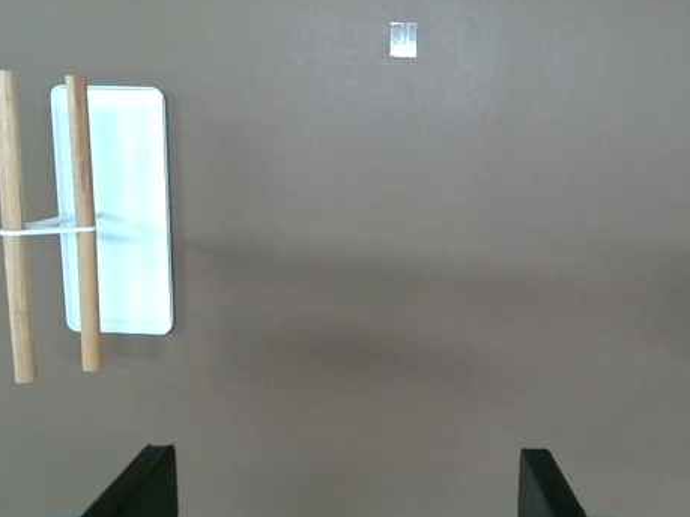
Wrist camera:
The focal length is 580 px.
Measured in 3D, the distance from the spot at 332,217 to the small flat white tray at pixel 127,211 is 8 inches.
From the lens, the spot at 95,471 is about 25 inches away.
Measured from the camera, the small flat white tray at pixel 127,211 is 23 inches away.
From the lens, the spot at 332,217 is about 22 inches away.
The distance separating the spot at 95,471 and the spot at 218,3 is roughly 20 inches.
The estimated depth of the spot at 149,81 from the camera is 22 inches.
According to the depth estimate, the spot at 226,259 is 23 inches from the camera.
